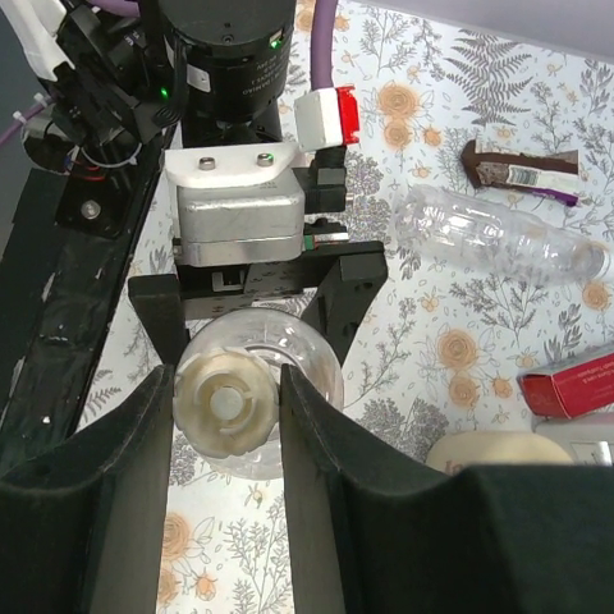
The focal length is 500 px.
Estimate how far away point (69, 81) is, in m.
0.379
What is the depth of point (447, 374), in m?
0.488
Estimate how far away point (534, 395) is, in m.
0.468
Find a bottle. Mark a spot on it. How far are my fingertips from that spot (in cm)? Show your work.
Where the fingertips would meet: pixel (228, 377), depth ≈ 14.9 cm
Bottle: pixel (458, 229), depth ≈ 50.6 cm
Forward = object depth − fingertip depth = 50.6 − 14.9 = 35.7 cm
Right of the fingertips ≈ 22.9 cm
Down from the fingertips ≈ -10.3 cm
Total distance = √(forward² + right² + down²) = √(35.7² + 22.9² + (-10.3)²) = 43.6 cm
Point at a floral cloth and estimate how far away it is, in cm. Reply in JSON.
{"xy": [447, 335], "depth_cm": 49.6}
